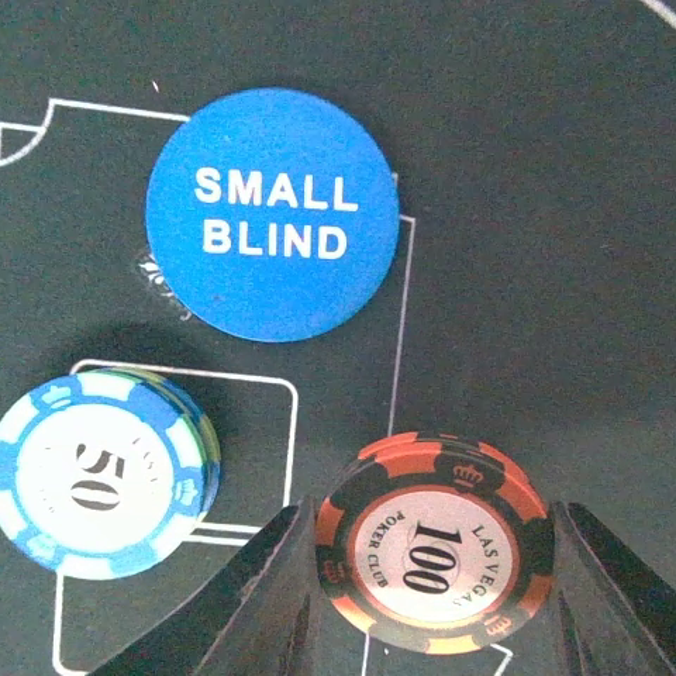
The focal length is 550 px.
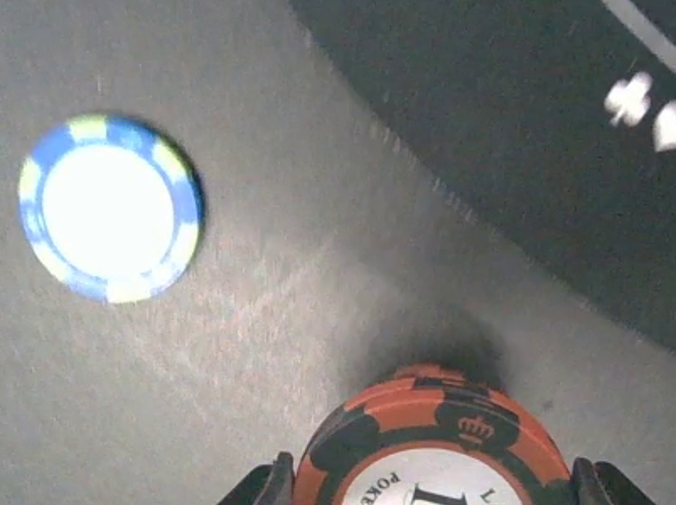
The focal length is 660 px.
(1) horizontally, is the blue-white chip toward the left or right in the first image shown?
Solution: left
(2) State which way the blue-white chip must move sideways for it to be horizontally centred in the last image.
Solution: right
